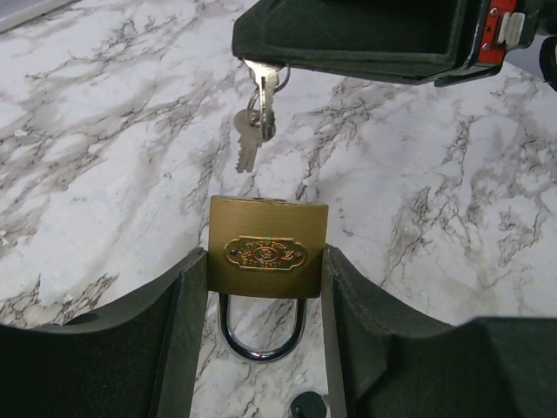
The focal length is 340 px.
In the real world, how wide is the brass padlock at (265, 241)? Answer in cm. Format: JSON
=> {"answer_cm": 4.5}
Find the distance between the brass padlock at (265, 241) and the camera. Answer in cm. Format: JSON
=> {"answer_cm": 13.3}
How far into the scene is the silver key at (265, 73), counting from the camera? Answer in cm. Format: JSON
=> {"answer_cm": 13.9}
